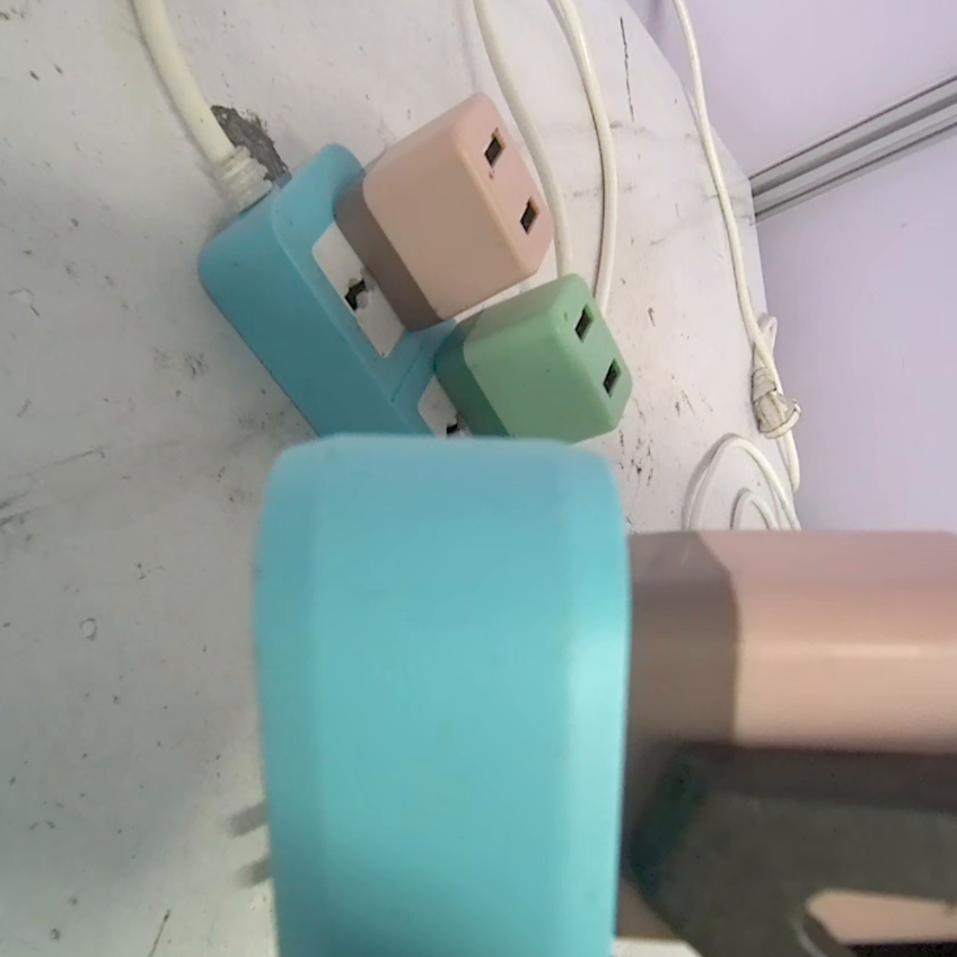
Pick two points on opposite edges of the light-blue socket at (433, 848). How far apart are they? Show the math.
Real size ≈ 3.0 cm
Endpoints: (270, 848), (619, 848)
Size in pixels = 619 - 270 = 349 px
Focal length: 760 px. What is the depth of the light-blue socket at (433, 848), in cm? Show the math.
Distance = focal length · real size / size in pixels = 760 · 3.0 / 349 = 6.5 cm
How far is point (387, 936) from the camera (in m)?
0.066
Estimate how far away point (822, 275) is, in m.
0.740
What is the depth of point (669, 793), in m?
0.077
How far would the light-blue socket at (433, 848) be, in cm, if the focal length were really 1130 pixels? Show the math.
Distance = focal length · real size / size in pixels = 1130 · 3.0 / 349 = 9.7 cm
